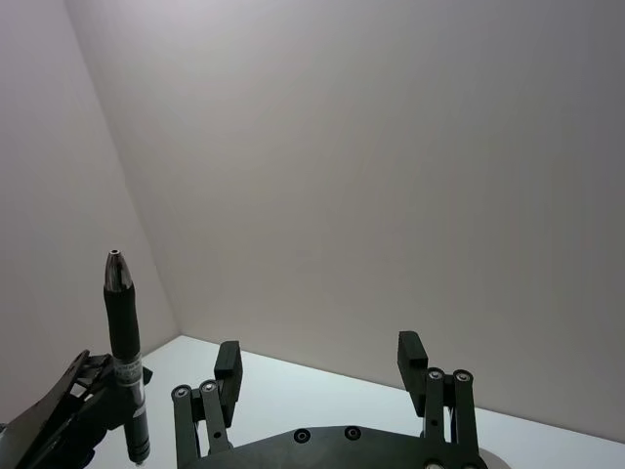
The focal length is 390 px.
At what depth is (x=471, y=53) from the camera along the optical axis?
0.380 m

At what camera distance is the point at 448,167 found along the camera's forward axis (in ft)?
1.432

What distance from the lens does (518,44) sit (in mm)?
354

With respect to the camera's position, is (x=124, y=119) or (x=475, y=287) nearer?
(x=475, y=287)

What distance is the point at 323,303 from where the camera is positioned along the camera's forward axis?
64.4 cm

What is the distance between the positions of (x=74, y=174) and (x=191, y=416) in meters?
0.842

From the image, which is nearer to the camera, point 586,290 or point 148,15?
point 586,290

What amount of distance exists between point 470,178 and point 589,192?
0.364 ft

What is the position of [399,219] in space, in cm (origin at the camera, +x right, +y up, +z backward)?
(11.5, 2.0, -49.8)

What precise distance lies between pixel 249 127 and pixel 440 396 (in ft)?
1.755

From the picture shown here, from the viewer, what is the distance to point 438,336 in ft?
1.736

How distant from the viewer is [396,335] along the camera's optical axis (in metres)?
0.573

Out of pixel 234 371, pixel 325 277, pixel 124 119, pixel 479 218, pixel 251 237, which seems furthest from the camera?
pixel 124 119

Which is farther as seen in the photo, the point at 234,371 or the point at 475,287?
the point at 475,287

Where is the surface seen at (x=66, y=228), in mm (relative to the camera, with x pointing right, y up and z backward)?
(-513, 14, -801)

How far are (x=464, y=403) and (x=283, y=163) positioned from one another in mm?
490

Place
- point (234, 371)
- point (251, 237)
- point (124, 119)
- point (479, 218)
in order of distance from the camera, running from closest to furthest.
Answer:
point (234, 371) < point (479, 218) < point (251, 237) < point (124, 119)

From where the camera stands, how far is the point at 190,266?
0.853m

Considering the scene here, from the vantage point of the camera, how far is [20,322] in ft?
2.444

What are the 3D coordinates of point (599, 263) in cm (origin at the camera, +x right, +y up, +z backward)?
(28.7, -2.8, -38.0)

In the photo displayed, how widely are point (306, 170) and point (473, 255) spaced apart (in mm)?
256

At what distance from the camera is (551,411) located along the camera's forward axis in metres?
0.468

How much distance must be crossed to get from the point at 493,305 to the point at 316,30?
0.400 m
